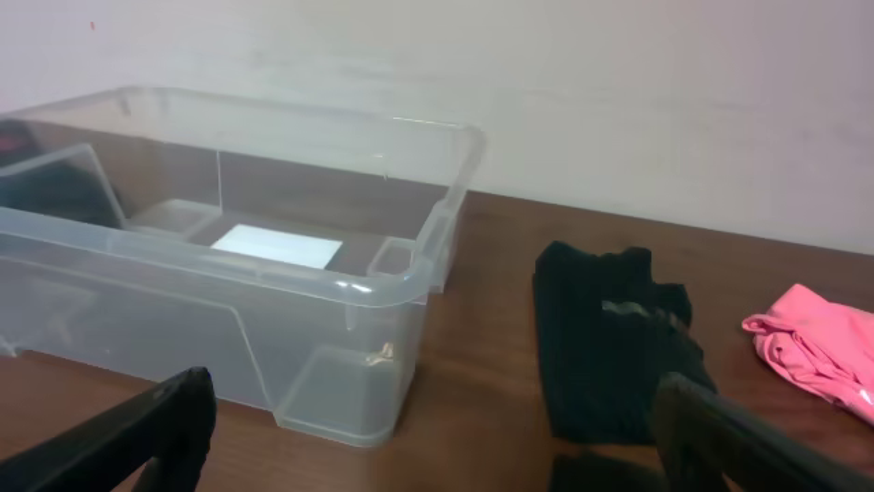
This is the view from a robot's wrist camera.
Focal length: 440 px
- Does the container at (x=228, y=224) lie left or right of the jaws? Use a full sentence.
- In the photo, the container at (x=228, y=224) is found to the left of the gripper.
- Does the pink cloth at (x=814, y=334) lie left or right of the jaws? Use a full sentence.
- In the photo, the pink cloth at (x=814, y=334) is found to the right of the gripper.
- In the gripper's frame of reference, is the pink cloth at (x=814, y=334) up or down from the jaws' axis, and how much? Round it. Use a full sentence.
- The up/down offset of the pink cloth at (x=814, y=334) from the tool axis, in the gripper's own frame, is 5 in down.
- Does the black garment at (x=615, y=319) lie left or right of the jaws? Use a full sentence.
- In the photo, the black garment at (x=615, y=319) is found to the right of the gripper.
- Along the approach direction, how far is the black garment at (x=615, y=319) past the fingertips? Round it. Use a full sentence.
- Looking down the gripper's axis, the fingertips are behind the black garment at (x=615, y=319) by 8 in.
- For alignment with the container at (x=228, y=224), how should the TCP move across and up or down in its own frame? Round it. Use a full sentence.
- To line the gripper up with the container at (x=228, y=224) in its own frame, it should move 9 in left and 4 in down.
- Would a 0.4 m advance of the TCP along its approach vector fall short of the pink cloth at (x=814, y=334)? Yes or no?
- No
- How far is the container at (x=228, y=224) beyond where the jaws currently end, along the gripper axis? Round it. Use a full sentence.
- Projected onto the approach axis, the distance from the fingertips to the container at (x=228, y=224) comes to 14 in.
